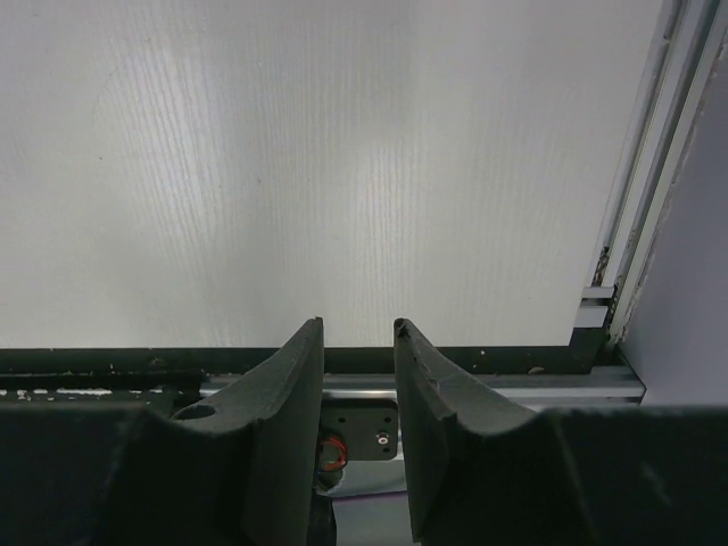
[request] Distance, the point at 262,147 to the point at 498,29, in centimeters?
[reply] about 15.5 cm
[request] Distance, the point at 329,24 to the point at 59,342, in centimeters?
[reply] about 32.1 cm
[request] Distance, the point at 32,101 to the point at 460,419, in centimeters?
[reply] about 32.0 cm
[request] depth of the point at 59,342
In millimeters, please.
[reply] about 358 mm
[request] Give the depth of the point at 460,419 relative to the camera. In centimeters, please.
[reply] about 6.8 cm
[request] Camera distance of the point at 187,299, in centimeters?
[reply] about 33.8 cm
